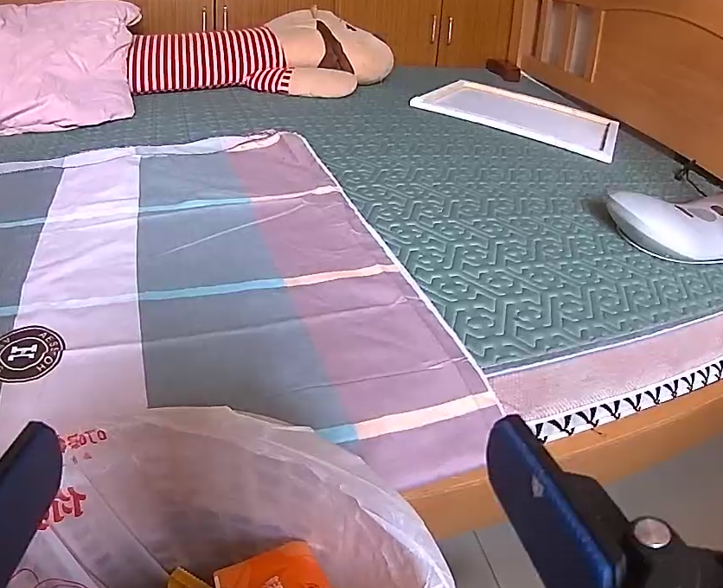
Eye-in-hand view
What is the distance between the camera and the surface at (588, 226), in inches? No need to be exact. Say it as you would aloud. -> Thirty inches
So how far away from us is the surface at (291, 213) in this picture, in inches? No need to be exact. Say it as you would aloud. -> Twenty-seven inches
Depth reading at the surface at (489, 129), in inches? No need to be exact. Say it as you would aloud. -> Forty-four inches
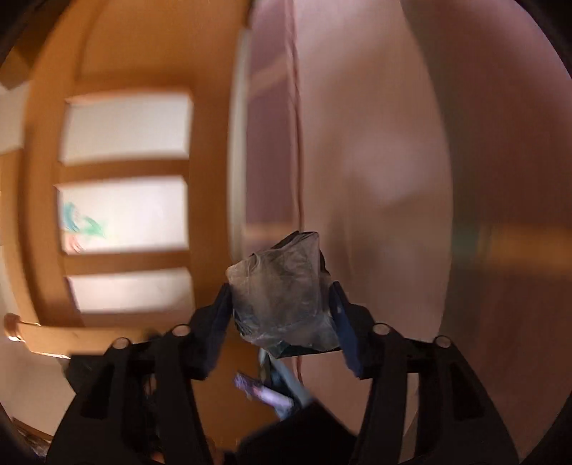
What is the distance between the camera and the surface at (192, 269), in inches? No need to be exact. Say it as you would aloud. -> Thirteen inches
So how far away from us is the surface at (134, 300) in this picture, in inches? No need to be exact. Say it as you would aloud. -> Fifteen inches
Depth reading at the surface at (100, 169), in inches? No need to be exact. Say it as you would aloud. -> Twelve inches
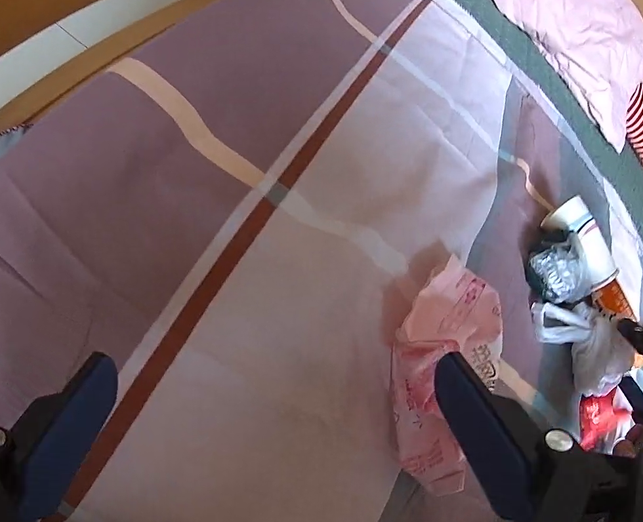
What is the distance between the camera and the surface at (61, 228), in inches? No need to be exact. Say it as you would aloud. -> Six inches
So how far away from us is the surface at (441, 461) in this picture, in inches? No need to be exact. Say it as you would aloud. -> Seven inches
Depth reading at the surface at (188, 128), in inches? No need to be exact. Say it as you would aloud. -> Eight inches
